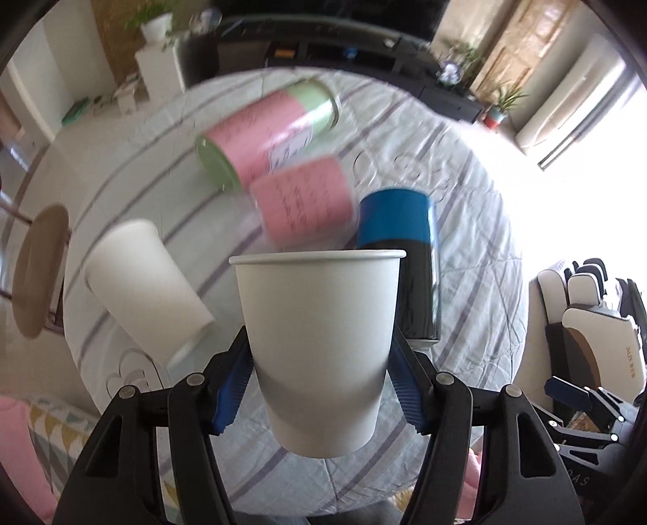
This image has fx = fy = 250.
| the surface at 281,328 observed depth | 8 centimetres |
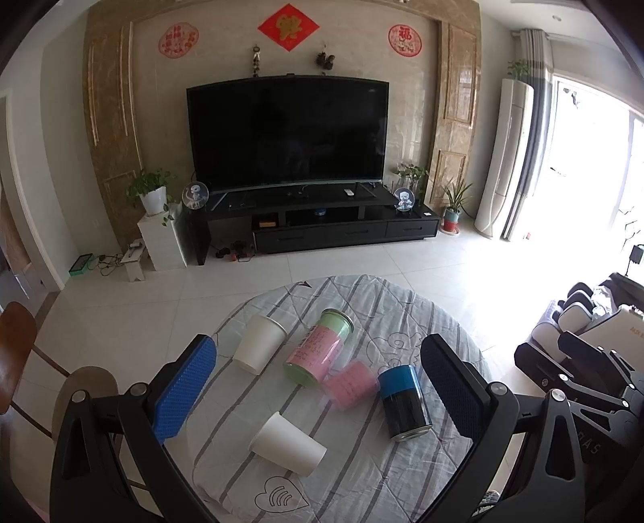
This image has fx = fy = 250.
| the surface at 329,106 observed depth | 146 centimetres |
